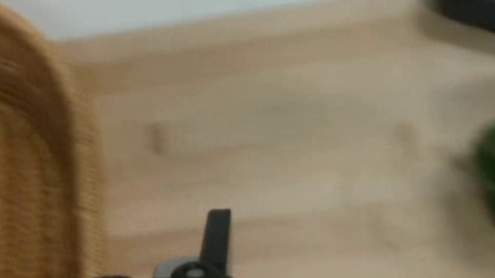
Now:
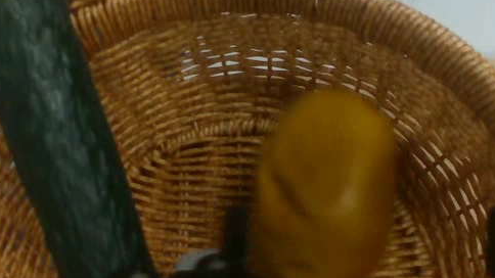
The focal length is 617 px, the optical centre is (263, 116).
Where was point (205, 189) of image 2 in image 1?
out of view
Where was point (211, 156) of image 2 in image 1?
out of view
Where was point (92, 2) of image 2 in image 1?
out of view
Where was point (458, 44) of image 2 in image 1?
[29, 32]
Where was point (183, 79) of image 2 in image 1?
out of view
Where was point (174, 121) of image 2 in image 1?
out of view
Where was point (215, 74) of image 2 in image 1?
out of view
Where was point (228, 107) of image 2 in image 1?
out of view
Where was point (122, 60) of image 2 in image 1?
out of view
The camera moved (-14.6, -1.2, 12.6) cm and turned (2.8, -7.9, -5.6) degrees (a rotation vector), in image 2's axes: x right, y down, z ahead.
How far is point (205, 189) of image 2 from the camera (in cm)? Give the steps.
Same point in image 1: out of view, so can't triangulate
Estimated depth ≈ 29.8 cm
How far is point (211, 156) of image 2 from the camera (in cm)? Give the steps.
Same point in image 1: out of view, so can't triangulate
Estimated depth ≈ 30.3 cm
